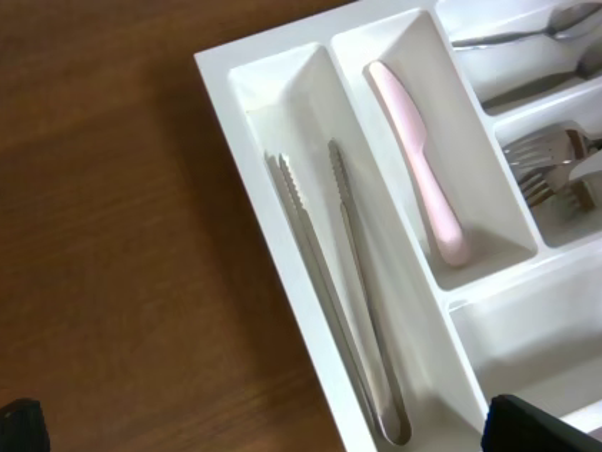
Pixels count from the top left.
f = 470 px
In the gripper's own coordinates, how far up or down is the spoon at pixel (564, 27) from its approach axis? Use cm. 7.6cm up
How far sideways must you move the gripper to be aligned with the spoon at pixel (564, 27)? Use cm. 24.8cm to the right
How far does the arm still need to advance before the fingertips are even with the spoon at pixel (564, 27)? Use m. approximately 0.362m
